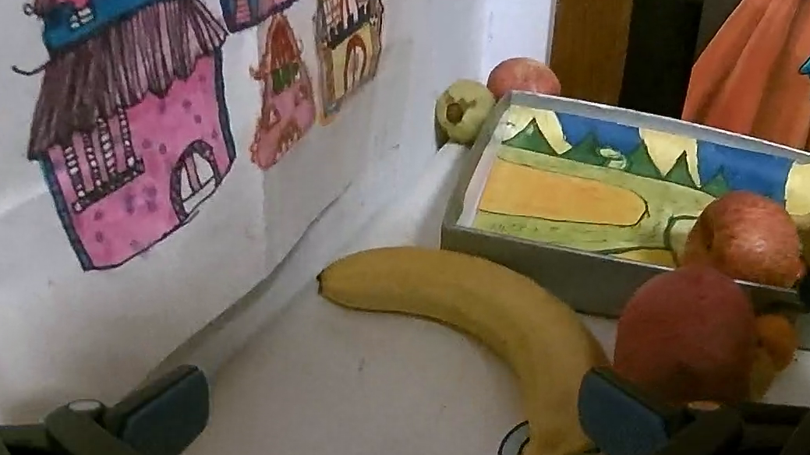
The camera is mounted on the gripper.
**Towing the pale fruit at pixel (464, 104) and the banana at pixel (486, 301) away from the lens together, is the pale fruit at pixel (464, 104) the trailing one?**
no

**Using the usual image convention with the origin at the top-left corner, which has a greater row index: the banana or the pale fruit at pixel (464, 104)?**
the banana

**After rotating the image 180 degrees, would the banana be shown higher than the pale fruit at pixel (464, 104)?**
yes

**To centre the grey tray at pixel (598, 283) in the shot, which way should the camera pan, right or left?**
right

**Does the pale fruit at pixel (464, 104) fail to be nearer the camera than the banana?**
yes

